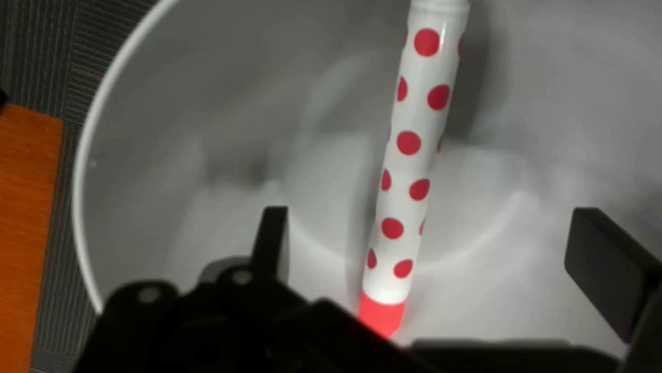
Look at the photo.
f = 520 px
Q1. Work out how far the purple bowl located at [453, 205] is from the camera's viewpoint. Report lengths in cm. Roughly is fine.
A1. The camera can't see the purple bowl from here.

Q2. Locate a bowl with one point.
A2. [191, 74]

